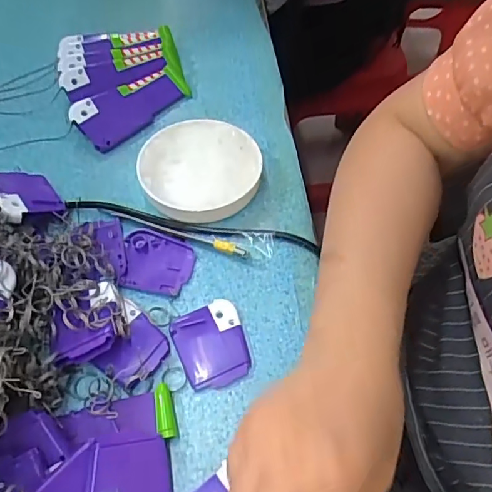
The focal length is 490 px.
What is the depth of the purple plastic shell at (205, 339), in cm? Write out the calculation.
Endpoints: (198, 308), (228, 385)
True size ≈ 6.1 cm
Size in pixels = sqrt((228 - 198)^2 + (385 - 308)^2) = 83 px
Depth = focal length * true size / size in pixels = 490 * 6.1 / 83 = 36.0 cm
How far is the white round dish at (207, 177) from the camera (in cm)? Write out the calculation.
Endpoints: (136, 170), (262, 170)
True size ≈ 11.4 cm
Size in pixels = 262 - 136 = 126 px
Depth = focal length * true size / size in pixels = 490 * 11.4 / 126 = 44.3 cm
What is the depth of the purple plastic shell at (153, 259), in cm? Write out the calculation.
Endpoints: (124, 248), (195, 263)
True size ≈ 5.9 cm
Size in pixels = sqrt((195 - 124)^2 + (263 - 248)^2) = 73 px
Depth = focal length * true size / size in pixels = 490 * 5.9 / 73 = 39.6 cm
